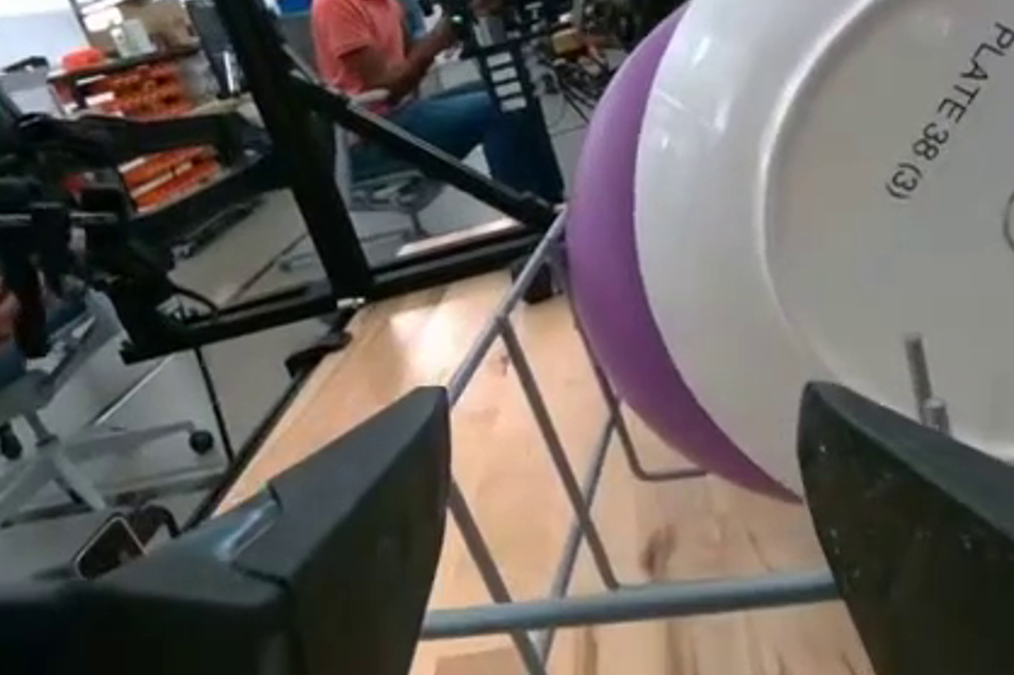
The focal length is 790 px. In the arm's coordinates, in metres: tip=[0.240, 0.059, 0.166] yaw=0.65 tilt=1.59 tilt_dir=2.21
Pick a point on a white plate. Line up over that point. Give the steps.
White plate: pixel (988, 178)
Spot straight below the gripper: below the image
Error right in the image ≈ 0.092 m
Error up in the image ≈ 0.081 m
Image right, in the arm's axes = (cos(yaw), sin(yaw)) = (cos(0.65), sin(0.65)) = (0.796, 0.605)
Image up, in the arm's axes = (-sin(yaw), cos(yaw)) = (-0.605, 0.796)
Move = error right × image right + error up × image up = 0.092 × (0.796, 0.605) + 0.081 × (-0.605, 0.796) = (0.024, 0.120) m
New position = tip + move = (0.240, 0.059) + (0.024, 0.120) = (0.264, 0.179) m
Distance to move = √(0.024² + 0.120²) = 0.122 m
Already lined up (within 0.02 m)? 0.122 ≥ 0.02, so no
